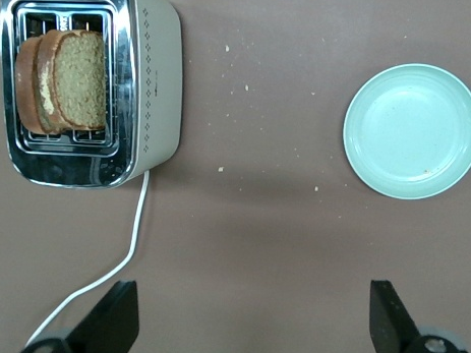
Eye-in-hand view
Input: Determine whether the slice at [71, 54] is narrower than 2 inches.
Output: No.
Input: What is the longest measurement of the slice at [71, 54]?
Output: 4.0 inches.
